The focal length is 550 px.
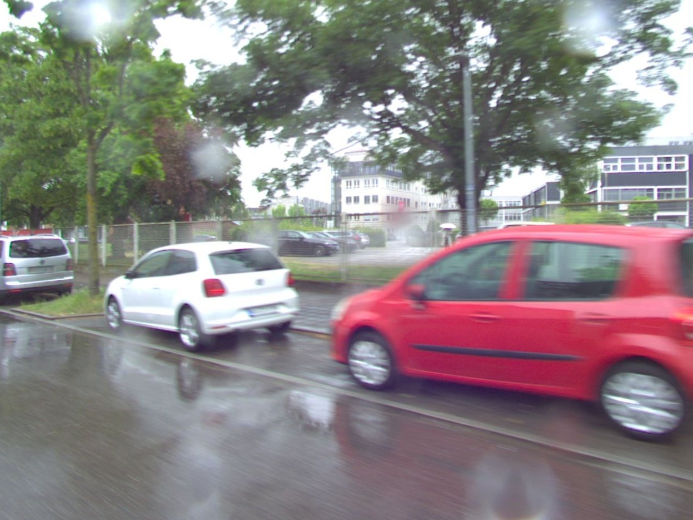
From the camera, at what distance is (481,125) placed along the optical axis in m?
12.8

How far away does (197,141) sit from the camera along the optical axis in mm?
21212

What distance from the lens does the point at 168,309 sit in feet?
26.1

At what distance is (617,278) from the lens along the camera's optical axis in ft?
13.9

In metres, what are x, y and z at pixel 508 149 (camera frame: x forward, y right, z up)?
(14.44, 4.30, 2.86)

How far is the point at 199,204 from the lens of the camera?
2273 centimetres

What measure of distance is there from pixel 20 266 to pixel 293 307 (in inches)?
347

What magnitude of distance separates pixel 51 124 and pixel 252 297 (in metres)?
20.8

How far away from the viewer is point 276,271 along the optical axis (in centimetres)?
800

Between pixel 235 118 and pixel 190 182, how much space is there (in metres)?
11.2

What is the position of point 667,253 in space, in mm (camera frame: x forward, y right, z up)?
(4028, 2365, 44)

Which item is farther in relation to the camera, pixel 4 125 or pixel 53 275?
pixel 4 125

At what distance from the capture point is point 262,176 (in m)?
14.7

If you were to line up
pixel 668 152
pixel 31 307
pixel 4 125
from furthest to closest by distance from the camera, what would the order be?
pixel 668 152
pixel 4 125
pixel 31 307

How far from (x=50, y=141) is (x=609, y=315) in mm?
24863

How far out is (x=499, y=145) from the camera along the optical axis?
14269 mm

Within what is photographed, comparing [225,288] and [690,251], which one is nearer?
[690,251]

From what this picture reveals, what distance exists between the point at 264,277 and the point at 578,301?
15.1ft

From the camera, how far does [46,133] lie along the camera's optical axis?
922 inches

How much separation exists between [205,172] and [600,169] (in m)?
14.9

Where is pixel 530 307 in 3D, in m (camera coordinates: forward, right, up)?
(4.53, 1.51, -0.38)

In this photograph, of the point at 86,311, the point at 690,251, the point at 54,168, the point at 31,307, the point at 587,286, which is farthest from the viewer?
the point at 54,168
